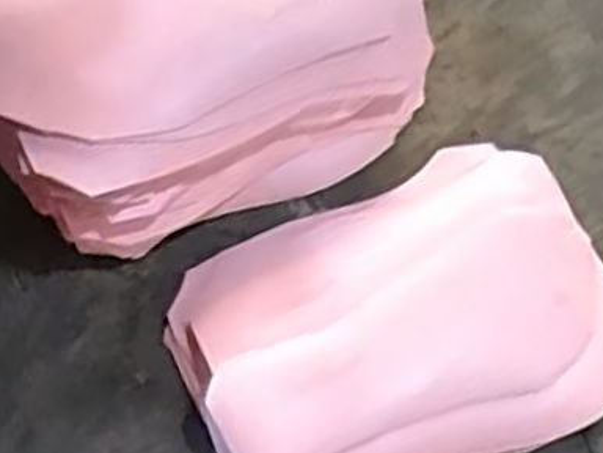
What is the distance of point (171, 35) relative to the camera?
62.3cm

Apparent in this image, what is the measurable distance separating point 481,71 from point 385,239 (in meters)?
0.18

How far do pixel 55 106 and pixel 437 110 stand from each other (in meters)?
0.27

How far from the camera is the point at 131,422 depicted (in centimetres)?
58.9

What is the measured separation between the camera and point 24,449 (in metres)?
0.58

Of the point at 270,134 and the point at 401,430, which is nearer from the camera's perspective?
the point at 401,430

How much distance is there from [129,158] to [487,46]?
0.30 meters

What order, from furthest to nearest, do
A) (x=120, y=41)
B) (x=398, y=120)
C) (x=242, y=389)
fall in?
(x=398, y=120), (x=120, y=41), (x=242, y=389)

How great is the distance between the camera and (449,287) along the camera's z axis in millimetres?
601

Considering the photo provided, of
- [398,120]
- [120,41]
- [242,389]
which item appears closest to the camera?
[242,389]

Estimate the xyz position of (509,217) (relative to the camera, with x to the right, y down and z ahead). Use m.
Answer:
(0.125, -0.006, 0.626)

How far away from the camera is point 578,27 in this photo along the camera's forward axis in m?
0.76

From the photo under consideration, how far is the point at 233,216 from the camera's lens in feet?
2.17

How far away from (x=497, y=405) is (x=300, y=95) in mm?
220

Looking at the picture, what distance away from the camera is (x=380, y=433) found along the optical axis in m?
0.56

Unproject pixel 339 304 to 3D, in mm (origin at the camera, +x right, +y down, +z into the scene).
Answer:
(22, 45, 595)

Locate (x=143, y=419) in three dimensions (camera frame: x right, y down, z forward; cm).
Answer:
(-9.3, 11.3, 59.0)

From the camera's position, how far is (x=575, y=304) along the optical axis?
1.972 ft

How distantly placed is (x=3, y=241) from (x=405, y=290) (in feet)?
0.87

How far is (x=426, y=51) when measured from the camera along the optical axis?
681 millimetres

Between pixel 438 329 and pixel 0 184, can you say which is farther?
pixel 0 184

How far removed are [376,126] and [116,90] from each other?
18.7 centimetres

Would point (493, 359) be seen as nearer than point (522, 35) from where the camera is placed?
Yes
